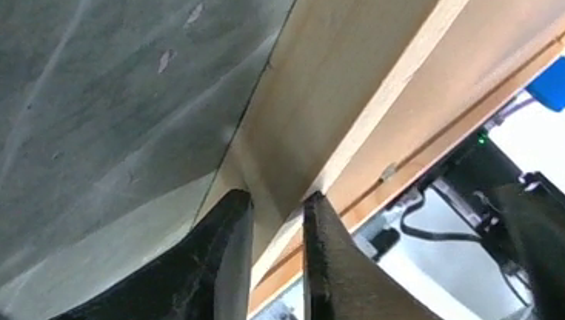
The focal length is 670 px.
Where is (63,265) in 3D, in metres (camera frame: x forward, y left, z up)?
(0.133, 0.043, -0.021)

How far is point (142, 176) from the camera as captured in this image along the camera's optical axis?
0.125 metres

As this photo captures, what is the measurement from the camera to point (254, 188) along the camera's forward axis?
0.150 meters

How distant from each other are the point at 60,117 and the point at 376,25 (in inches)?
1.94

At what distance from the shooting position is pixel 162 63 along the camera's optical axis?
9.4 centimetres

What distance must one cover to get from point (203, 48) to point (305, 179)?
4.4 centimetres

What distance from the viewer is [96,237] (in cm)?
13.3

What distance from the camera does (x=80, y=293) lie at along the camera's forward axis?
15.6 centimetres

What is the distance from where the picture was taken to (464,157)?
64.4 cm

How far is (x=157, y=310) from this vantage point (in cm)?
8.2

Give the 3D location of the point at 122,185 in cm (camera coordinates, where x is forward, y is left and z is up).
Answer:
(12.1, 2.9, -0.4)

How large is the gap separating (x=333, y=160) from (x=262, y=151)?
0.018m

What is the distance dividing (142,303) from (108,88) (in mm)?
29

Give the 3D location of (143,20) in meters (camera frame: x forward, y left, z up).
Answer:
(0.082, 0.017, 0.017)

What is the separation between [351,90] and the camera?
0.114 m

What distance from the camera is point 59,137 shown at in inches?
3.57
